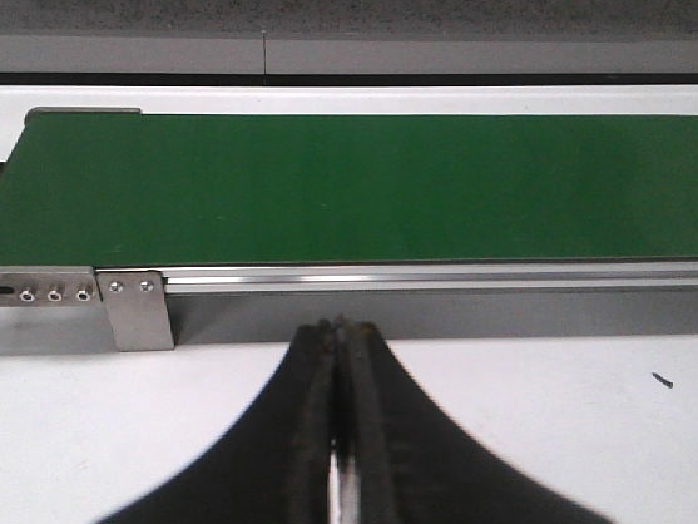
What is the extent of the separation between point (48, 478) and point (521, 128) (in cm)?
37.1

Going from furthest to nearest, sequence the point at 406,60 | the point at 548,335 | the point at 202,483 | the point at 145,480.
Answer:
the point at 406,60, the point at 548,335, the point at 145,480, the point at 202,483

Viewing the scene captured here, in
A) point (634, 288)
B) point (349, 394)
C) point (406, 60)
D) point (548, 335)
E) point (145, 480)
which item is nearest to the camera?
point (349, 394)

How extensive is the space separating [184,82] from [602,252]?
0.423 m

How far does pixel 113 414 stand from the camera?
0.345 m

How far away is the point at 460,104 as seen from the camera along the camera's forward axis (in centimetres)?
59.7

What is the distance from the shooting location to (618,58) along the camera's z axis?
61.8cm

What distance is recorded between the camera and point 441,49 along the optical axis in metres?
0.594

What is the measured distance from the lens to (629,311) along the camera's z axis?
42.6cm

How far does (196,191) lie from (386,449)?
1.064 ft

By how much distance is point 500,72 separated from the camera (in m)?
0.621

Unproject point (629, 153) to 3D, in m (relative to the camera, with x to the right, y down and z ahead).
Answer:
(0.195, -0.076, 0.433)

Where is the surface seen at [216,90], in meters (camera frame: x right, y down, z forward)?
(-0.129, -0.166, 0.585)

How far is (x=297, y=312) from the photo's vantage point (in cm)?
40.5

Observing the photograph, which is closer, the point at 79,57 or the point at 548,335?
the point at 548,335

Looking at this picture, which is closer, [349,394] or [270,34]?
[349,394]

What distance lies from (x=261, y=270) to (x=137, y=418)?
0.107 m

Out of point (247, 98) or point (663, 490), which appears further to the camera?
point (247, 98)

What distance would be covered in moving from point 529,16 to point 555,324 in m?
0.313

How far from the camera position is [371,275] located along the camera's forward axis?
13.66 inches

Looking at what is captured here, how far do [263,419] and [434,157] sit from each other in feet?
1.159

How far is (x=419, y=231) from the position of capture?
0.364 meters

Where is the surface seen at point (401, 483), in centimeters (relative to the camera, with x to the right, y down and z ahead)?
(0.6, 2.3, 6.8)
